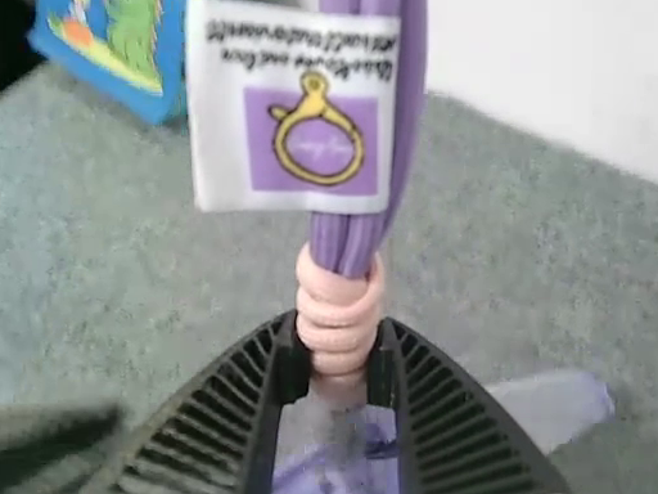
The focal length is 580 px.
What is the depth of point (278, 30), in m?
0.080
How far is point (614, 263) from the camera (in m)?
0.410
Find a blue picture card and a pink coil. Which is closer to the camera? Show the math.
Blue picture card: at (129, 7), depth ≈ 50.0 cm
Pink coil: at (337, 302), depth ≈ 10.3 cm
Compare the depths: 10.3 < 50.0
Closer to the camera: pink coil
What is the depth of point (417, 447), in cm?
9.2
